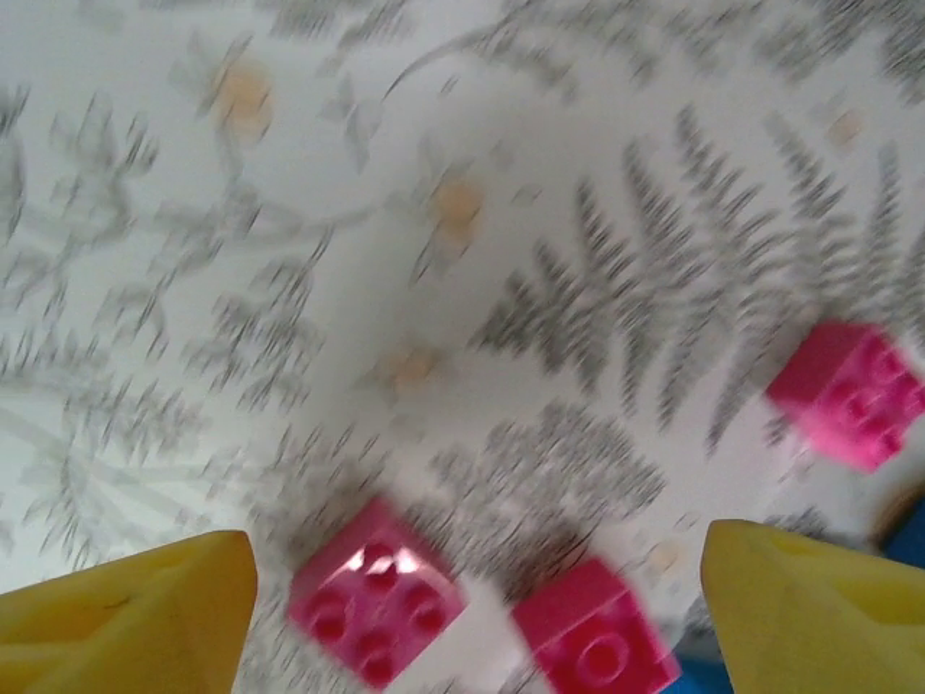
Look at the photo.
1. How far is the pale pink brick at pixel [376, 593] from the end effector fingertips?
5.3cm.
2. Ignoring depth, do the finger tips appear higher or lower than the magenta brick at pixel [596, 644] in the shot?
Higher.
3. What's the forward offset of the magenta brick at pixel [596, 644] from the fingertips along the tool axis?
2.7cm.
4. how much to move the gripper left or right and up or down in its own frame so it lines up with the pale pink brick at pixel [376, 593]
Left: 2.4cm / down: 4.0cm.
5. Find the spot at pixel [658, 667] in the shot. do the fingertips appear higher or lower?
Higher.
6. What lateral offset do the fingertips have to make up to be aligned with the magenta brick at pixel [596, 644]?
Right: 3.1cm.
